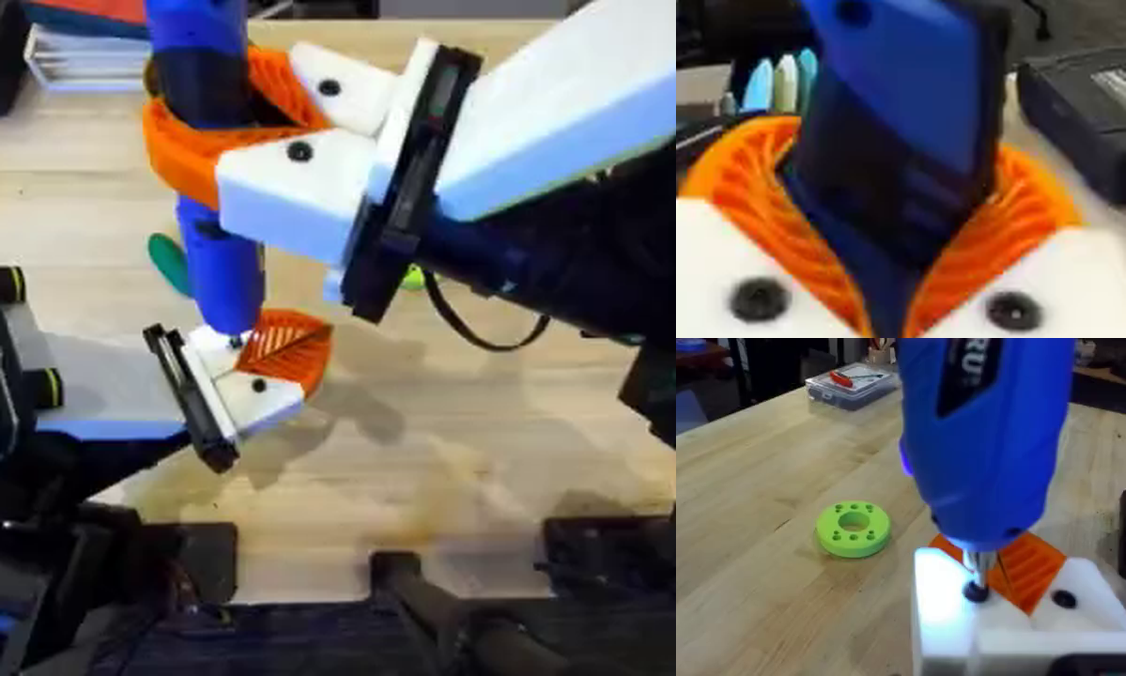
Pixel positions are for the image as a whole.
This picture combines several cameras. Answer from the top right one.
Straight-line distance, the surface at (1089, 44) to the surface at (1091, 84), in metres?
2.497 m
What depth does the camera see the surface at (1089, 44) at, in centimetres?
325.1 cm
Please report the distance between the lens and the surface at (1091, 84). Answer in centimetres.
85.5 cm
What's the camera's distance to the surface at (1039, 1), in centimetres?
368.7 cm
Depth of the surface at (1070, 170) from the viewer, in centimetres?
82.6 cm
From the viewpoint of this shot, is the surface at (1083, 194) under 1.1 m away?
yes
